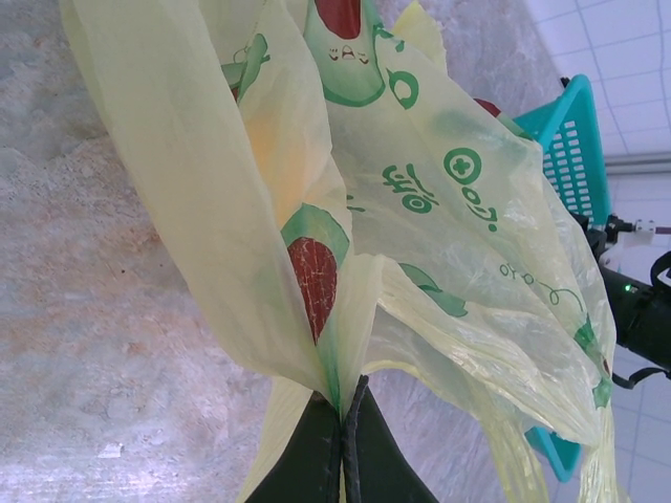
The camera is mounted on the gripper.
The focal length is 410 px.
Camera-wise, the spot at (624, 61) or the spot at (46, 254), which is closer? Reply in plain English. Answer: The spot at (46, 254), I think.
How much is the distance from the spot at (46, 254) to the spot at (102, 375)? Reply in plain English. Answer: Roughly 0.068 m in a straight line.
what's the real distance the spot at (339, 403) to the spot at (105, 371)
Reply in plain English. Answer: ~0.183 m
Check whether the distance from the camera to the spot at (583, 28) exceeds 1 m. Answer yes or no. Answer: No.
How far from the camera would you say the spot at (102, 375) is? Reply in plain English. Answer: 0.210 m, roughly.
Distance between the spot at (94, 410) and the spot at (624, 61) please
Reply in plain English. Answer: ~0.745 m
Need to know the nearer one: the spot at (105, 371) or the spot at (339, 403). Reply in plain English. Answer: The spot at (339, 403), by the look of it.
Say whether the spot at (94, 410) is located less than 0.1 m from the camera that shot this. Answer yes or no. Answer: No.
